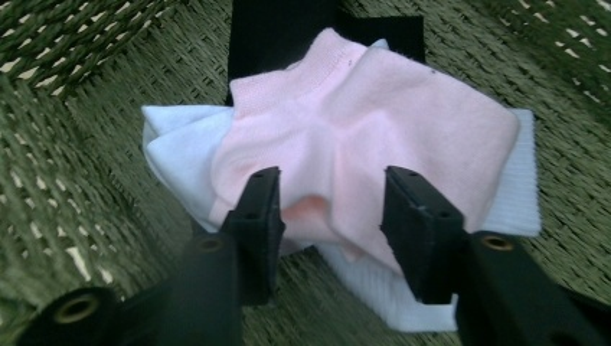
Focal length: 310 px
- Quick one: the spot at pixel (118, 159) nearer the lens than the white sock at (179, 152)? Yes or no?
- no
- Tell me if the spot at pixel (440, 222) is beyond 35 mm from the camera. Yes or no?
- yes
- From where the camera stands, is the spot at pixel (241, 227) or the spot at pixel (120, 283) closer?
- the spot at pixel (241, 227)
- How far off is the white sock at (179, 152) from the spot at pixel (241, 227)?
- 93 mm
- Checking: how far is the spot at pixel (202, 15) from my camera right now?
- 209 mm
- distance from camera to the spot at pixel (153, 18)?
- 206 mm
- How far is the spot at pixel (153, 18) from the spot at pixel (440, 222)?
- 220 mm
